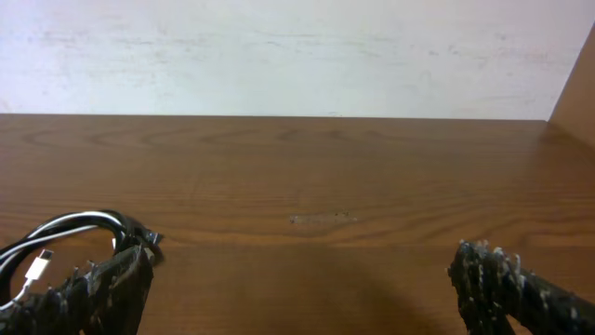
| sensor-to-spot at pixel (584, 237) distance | 34.4 cm |
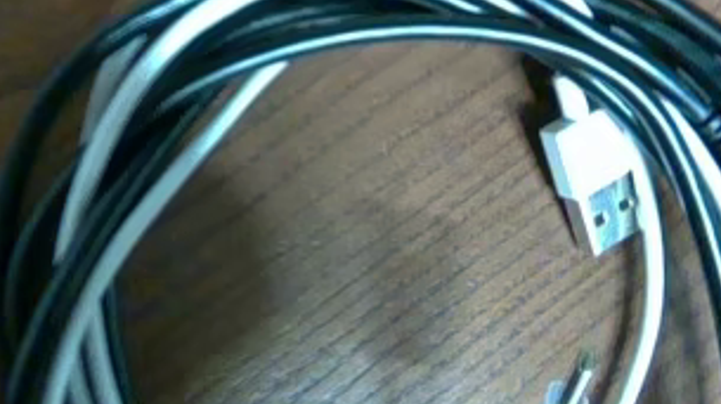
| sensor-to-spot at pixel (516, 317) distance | 14.8 cm |
